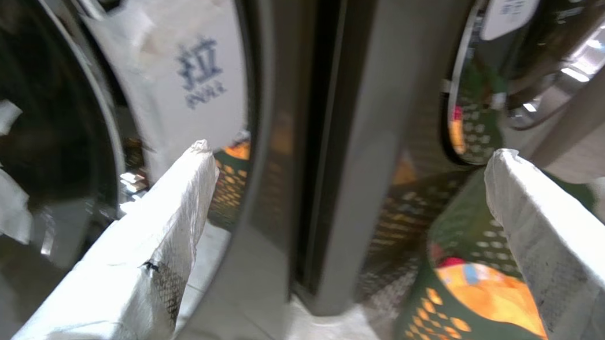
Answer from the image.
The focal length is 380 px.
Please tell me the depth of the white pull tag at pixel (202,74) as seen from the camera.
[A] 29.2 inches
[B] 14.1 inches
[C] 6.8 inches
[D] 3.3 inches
C
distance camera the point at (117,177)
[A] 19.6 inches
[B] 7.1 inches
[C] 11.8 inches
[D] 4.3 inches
B
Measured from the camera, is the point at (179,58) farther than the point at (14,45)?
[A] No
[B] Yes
B
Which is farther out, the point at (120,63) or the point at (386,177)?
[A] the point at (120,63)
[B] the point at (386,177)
B
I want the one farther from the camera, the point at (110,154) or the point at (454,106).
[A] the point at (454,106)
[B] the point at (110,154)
A
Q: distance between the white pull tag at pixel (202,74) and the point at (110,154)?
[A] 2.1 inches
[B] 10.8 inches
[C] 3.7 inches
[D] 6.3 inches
A
